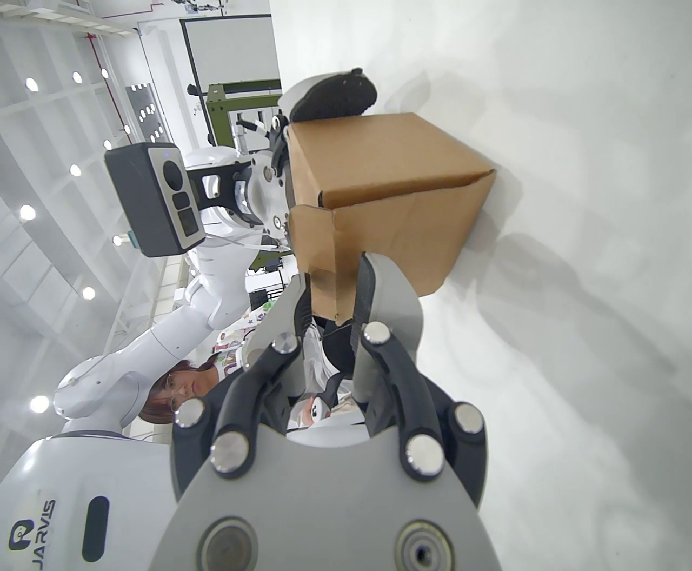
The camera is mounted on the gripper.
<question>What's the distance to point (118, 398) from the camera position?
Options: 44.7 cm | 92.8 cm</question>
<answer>44.7 cm</answer>
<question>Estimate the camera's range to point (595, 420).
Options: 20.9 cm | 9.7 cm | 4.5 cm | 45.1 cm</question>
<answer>9.7 cm</answer>
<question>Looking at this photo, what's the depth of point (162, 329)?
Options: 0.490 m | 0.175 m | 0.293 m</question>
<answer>0.490 m</answer>
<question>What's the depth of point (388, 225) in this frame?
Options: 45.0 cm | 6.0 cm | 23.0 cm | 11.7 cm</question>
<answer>11.7 cm</answer>
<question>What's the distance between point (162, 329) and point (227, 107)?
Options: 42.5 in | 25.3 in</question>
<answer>25.3 in</answer>
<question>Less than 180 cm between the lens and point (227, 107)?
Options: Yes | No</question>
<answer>Yes</answer>
